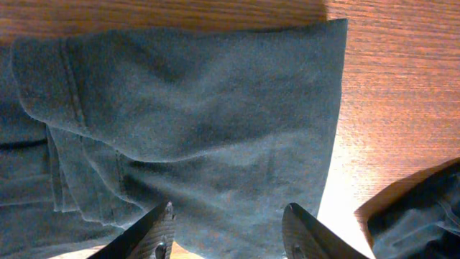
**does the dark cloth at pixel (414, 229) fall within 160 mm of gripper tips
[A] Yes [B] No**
[B] No

